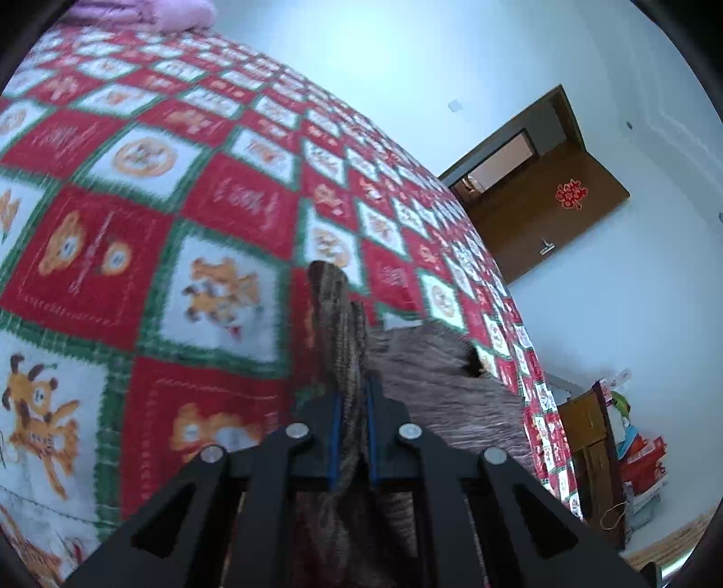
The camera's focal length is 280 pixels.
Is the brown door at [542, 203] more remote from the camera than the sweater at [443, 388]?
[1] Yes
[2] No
1
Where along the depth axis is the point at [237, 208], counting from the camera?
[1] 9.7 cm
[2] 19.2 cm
2
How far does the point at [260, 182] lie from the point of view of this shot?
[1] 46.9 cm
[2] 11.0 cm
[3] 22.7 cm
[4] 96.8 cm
3
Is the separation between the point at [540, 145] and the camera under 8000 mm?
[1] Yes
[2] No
1
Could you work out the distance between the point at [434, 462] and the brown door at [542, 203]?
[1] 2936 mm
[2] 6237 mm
1
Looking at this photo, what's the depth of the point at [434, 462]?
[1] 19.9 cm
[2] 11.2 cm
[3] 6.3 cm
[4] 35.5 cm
3
